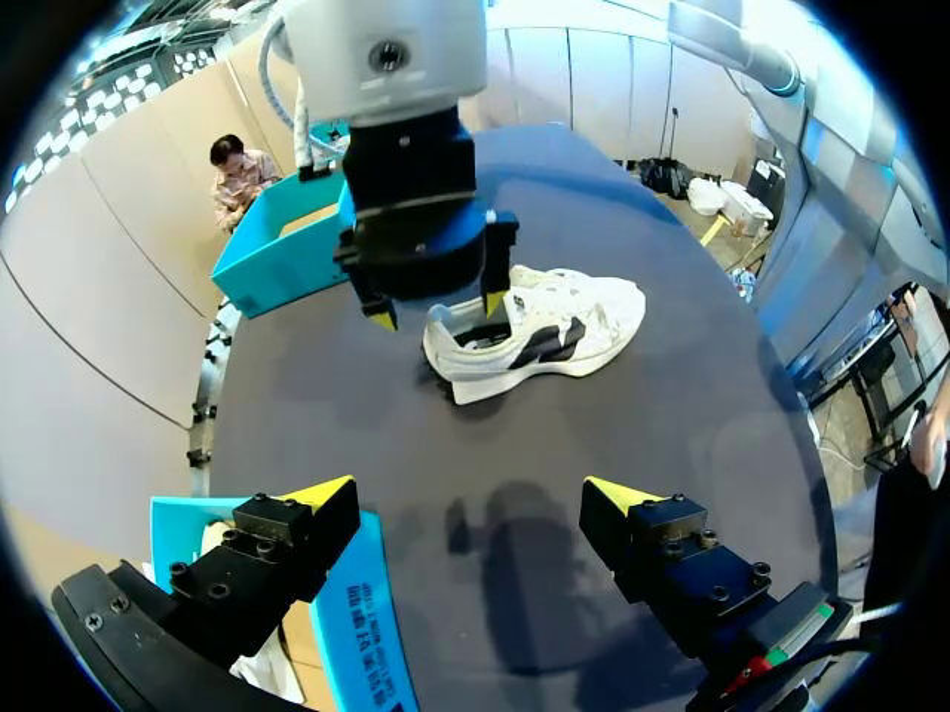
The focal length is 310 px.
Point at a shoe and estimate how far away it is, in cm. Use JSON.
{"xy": [566, 322], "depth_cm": 32.4}
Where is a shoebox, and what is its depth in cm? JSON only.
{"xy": [275, 260], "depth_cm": 44.9}
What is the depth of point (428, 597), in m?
0.27
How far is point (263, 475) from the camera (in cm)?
36.5
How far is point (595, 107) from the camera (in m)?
1.55
